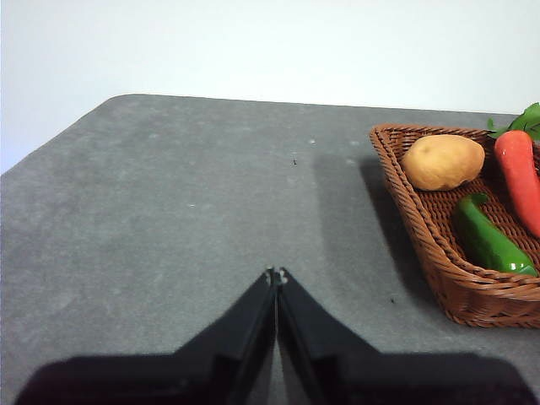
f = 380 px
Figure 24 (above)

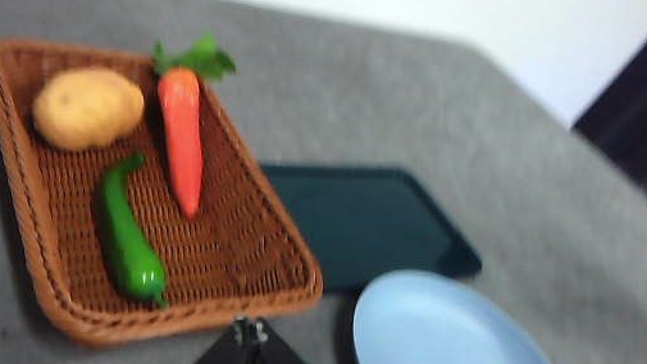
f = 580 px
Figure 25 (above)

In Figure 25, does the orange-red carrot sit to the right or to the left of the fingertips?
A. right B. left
B. left
